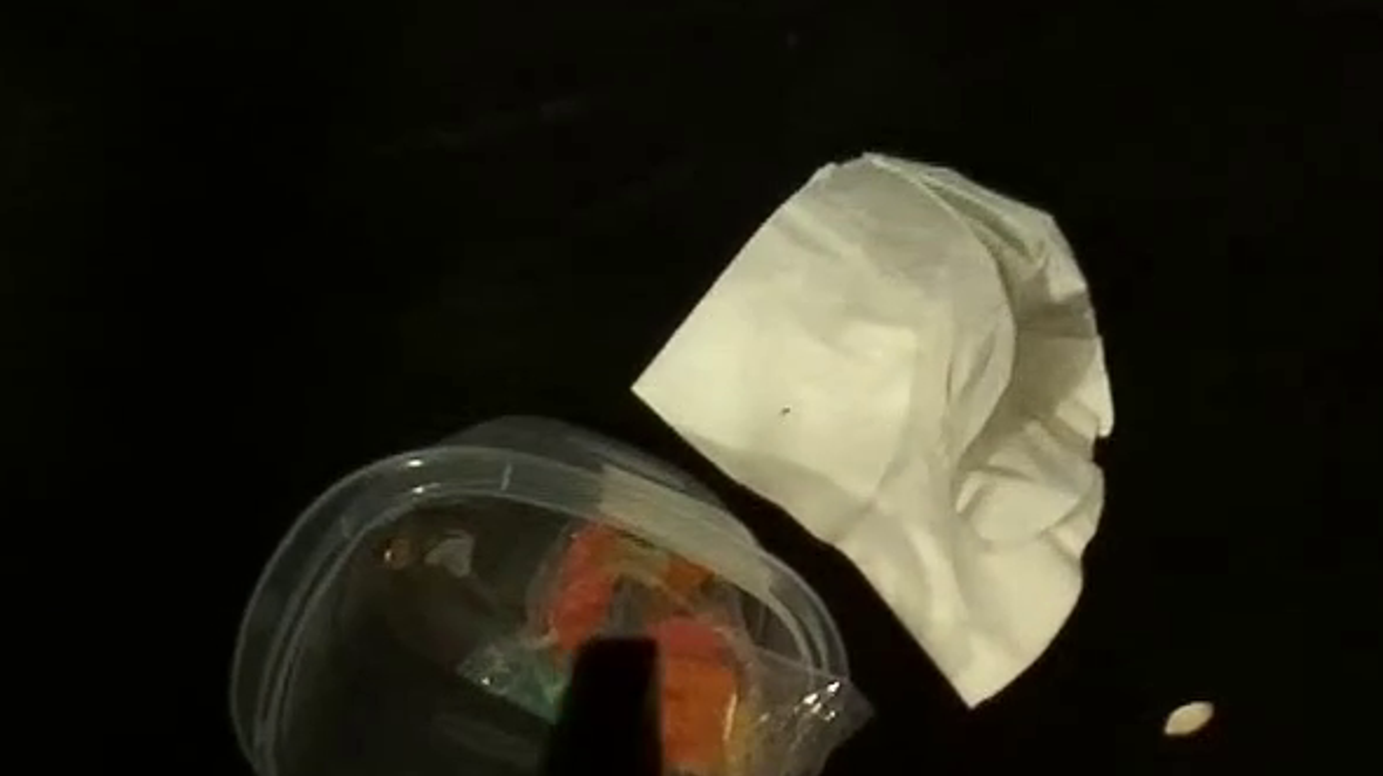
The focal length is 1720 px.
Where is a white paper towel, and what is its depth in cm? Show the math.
Position in the image: (877, 373)
Edges: (759, 228), (1091, 536)
Size in the image = √((1091 - 759)² + (536 - 228)²) = 453 px
Actual size ≈ 14.1 cm
Depth = focal length · actual size / size in the image = 1720 · 14.1 / 453 = 53.5 cm
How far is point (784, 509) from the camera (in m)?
0.57
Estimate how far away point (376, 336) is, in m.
0.54
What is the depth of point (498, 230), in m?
0.52
